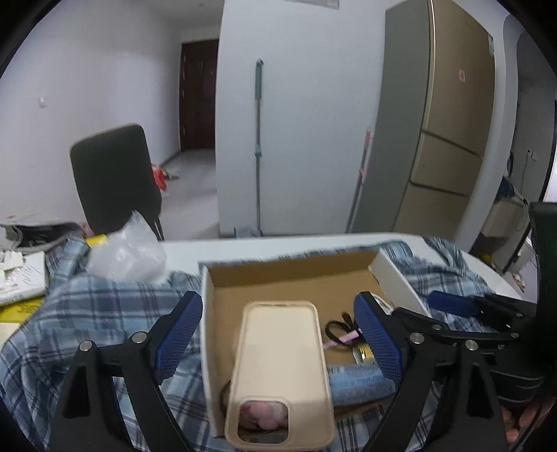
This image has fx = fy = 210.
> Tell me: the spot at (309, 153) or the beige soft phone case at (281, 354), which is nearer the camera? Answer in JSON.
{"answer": "beige soft phone case at (281, 354)"}
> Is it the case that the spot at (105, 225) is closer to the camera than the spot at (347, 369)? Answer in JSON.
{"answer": false}
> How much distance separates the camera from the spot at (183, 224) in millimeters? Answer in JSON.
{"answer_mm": 1711}
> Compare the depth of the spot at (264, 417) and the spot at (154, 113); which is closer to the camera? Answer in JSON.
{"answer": "spot at (264, 417)"}
